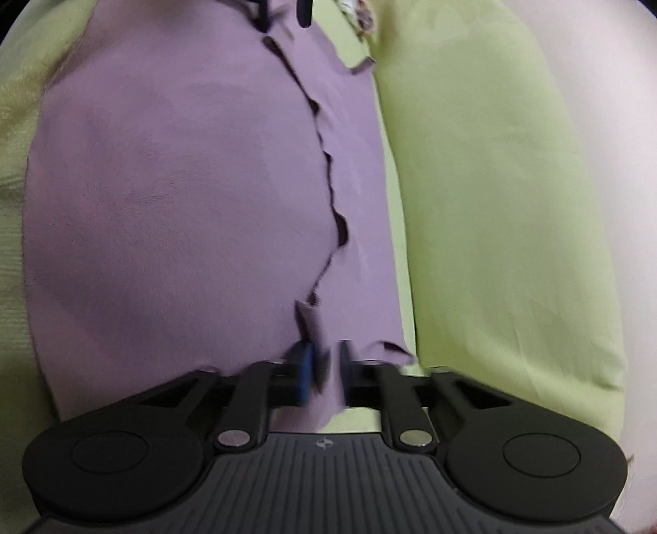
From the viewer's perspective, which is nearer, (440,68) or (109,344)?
(109,344)

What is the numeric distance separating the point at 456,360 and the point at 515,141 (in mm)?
420

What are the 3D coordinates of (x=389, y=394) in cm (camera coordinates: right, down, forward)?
(1.6, 3.0, 7.7)

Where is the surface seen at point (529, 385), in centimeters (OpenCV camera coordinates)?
(36.3, 18.5, 44.9)

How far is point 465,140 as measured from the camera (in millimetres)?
484

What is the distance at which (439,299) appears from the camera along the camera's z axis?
1.710 ft

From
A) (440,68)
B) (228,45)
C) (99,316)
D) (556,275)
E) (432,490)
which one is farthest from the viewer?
(440,68)

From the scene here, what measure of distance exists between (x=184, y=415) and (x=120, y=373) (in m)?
0.026

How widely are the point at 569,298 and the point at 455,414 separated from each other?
52.7 cm

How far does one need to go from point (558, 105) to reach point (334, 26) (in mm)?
457

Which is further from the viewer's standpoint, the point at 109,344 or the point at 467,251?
the point at 467,251

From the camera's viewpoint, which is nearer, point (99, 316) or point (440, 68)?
point (99, 316)

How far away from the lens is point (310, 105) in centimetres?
20.2

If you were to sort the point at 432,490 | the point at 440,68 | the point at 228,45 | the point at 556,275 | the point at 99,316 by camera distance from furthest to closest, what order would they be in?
the point at 440,68 → the point at 556,275 → the point at 228,45 → the point at 99,316 → the point at 432,490

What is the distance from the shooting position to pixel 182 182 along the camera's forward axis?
93 mm

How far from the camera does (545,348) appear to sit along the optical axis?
0.439 meters

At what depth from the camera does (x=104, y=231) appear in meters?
0.067

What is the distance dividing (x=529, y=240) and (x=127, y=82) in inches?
21.94

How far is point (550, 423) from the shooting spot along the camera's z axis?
5.3 centimetres

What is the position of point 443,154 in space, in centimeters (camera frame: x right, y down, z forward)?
(21.2, -23.7, 50.3)

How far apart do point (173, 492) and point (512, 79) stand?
71.5cm

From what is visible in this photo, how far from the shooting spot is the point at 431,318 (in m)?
0.531

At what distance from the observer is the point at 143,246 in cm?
7.9
